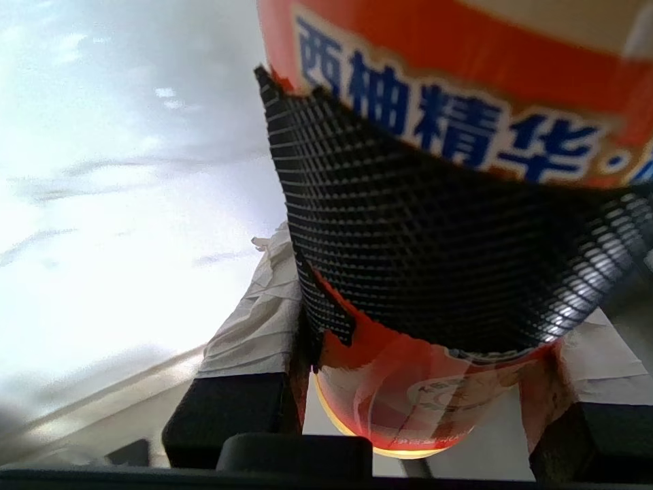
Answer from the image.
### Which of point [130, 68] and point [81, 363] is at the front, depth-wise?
Point [130, 68].

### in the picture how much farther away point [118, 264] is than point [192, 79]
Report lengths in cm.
9.4 centimetres.

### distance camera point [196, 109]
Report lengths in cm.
38.6 centimetres.

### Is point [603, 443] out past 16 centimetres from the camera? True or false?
False.

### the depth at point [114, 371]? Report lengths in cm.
55.7 centimetres.

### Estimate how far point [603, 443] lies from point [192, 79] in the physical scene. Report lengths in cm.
37.0 centimetres.

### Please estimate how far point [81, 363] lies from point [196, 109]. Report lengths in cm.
33.7 centimetres.

